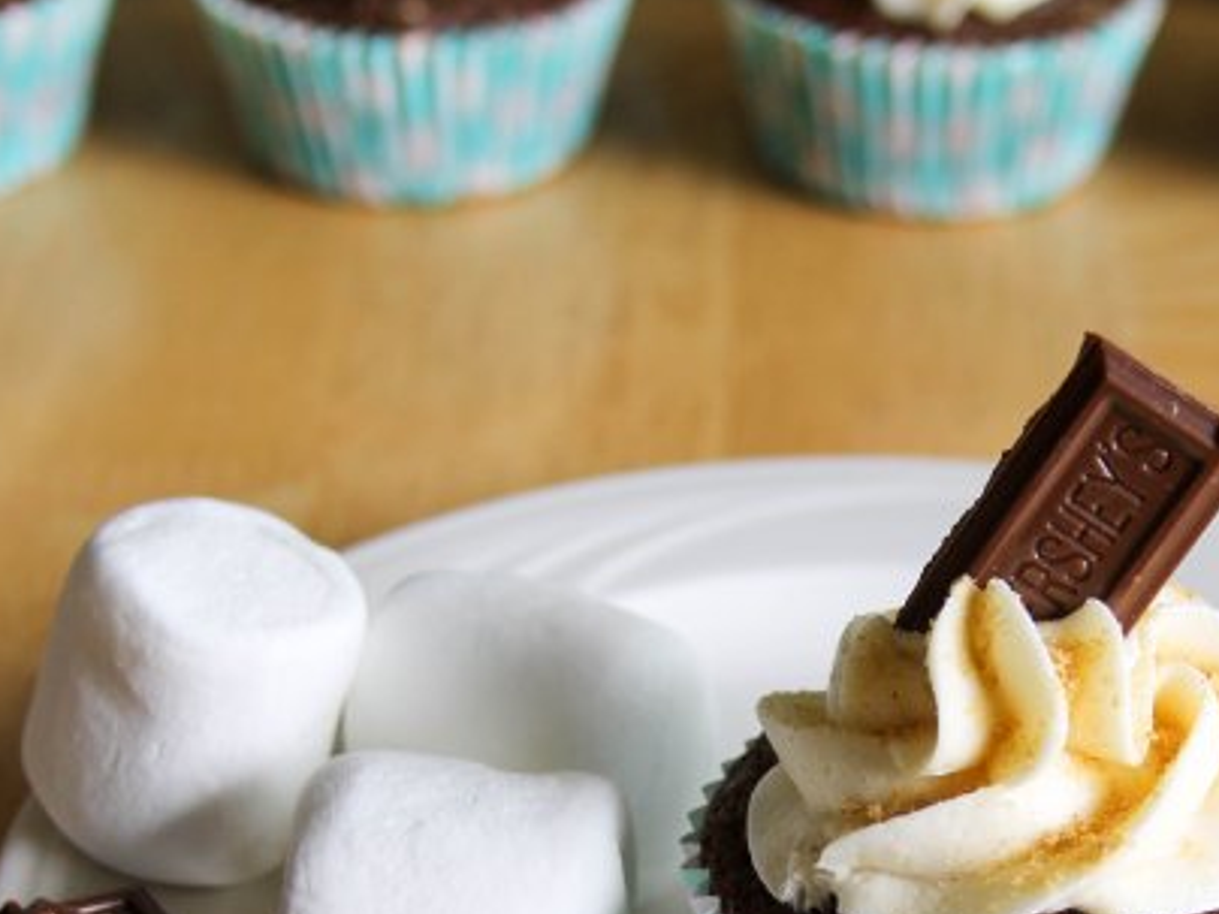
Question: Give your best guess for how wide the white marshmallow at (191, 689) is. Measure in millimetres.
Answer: approx. 30 millimeters

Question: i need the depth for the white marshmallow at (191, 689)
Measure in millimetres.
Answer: approx. 404 millimeters

